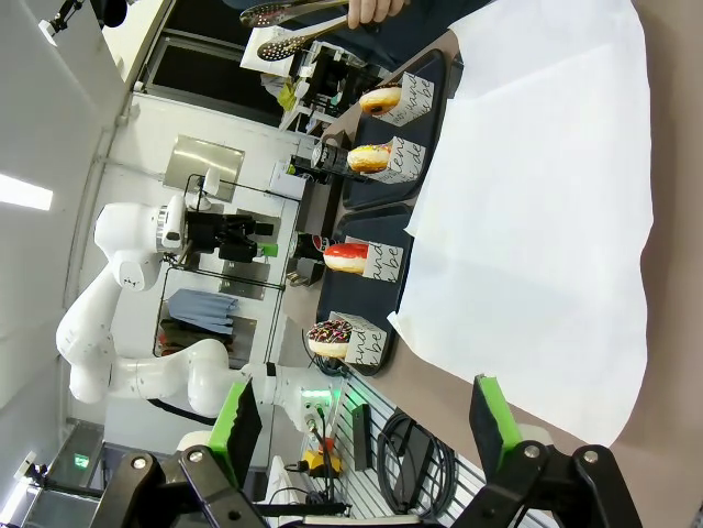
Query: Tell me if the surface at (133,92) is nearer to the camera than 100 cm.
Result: Nope.
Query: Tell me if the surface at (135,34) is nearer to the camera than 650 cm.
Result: Yep.
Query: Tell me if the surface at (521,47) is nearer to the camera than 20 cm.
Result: Nope.
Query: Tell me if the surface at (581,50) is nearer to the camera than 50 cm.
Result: Yep.
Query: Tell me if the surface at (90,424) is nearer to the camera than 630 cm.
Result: Yep.
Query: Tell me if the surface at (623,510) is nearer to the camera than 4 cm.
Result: Nope.
